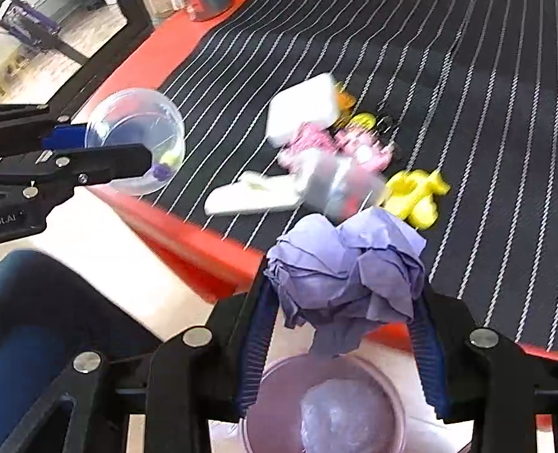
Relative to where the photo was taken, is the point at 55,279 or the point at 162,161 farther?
the point at 55,279

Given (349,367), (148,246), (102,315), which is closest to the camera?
(102,315)

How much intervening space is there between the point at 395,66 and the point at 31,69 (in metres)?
2.558

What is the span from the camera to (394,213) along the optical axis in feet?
0.724

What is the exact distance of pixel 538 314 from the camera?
17.4 centimetres

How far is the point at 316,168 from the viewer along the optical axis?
20.6 cm

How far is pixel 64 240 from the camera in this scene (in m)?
1.093

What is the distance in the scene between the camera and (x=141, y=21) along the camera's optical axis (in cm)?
147.3

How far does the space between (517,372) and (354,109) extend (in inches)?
10.42

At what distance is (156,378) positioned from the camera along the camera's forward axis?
2.80 inches

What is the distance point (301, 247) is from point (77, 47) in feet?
7.750

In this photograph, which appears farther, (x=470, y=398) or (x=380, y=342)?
(x=380, y=342)

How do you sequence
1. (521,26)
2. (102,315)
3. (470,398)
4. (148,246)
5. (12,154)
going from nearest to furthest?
1. (470,398)
2. (12,154)
3. (521,26)
4. (102,315)
5. (148,246)

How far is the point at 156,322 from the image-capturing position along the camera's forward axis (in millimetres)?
839

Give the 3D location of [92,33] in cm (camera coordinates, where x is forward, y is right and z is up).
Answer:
(187.6, -117.9, 109.3)

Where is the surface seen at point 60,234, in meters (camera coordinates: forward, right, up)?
(1.111, -0.729, -0.051)

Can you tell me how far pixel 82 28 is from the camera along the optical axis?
6.626 feet

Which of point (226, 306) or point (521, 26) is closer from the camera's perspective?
point (226, 306)

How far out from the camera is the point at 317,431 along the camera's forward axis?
0.569 metres

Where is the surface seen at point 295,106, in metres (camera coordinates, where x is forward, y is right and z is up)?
(0.286, 0.012, 0.093)

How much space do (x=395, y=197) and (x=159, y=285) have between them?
30.35 inches

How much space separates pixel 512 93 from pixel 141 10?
66.45 inches

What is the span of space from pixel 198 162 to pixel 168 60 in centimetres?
20.9
